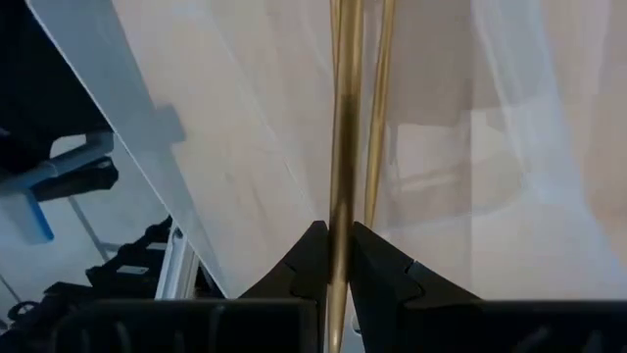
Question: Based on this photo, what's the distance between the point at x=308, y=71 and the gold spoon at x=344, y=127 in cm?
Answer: 8.5 centimetres

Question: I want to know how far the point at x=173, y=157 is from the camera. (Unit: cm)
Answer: 23.1 centimetres

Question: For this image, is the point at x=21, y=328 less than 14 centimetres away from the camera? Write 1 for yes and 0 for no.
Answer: 0

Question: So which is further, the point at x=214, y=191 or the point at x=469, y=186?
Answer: the point at x=214, y=191

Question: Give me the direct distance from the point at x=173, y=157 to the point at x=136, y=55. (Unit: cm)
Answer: 7.1 centimetres

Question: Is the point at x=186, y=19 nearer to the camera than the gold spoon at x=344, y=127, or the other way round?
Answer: the gold spoon at x=344, y=127

